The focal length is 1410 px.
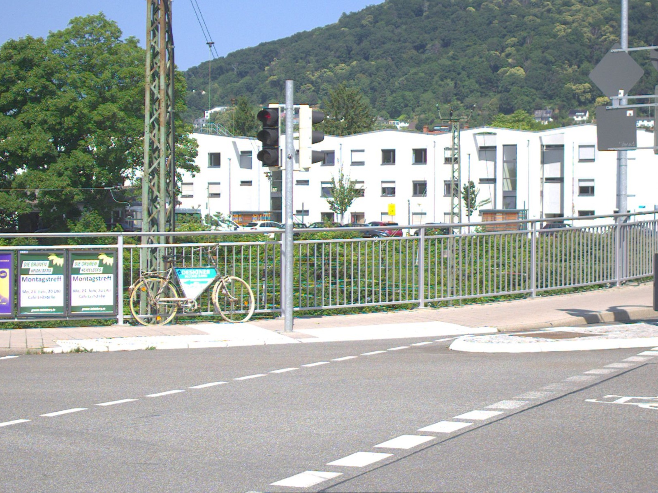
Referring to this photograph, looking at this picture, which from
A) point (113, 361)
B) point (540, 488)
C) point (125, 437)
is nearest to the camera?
point (540, 488)

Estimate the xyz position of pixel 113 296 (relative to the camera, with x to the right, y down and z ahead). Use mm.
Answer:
(-3030, 704, 19819)

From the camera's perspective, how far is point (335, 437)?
9.79 metres

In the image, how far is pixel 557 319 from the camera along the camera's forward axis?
20500mm

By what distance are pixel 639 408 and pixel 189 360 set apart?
6090mm

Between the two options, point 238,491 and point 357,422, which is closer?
point 238,491

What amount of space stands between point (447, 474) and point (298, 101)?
440 inches

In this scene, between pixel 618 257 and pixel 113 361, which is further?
pixel 618 257

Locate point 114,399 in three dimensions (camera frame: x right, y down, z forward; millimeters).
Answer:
(-1838, 1297, 12073)

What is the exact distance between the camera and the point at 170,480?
8.30m

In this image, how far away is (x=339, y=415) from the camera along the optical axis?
1088 centimetres

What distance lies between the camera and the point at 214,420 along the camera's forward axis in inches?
421

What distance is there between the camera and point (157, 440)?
977 centimetres

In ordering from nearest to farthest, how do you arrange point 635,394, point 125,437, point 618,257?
point 125,437
point 635,394
point 618,257

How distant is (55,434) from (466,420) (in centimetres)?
300

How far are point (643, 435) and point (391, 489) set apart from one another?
256cm

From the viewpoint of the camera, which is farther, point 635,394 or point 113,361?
point 113,361

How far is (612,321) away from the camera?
2067 centimetres

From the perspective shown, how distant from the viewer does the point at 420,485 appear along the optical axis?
802cm

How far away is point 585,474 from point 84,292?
12.3 m

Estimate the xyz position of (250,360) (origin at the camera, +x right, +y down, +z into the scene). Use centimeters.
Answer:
(-87, 126, 1560)

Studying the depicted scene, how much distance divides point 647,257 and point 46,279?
37.7ft

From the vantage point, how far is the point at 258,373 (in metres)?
14.1
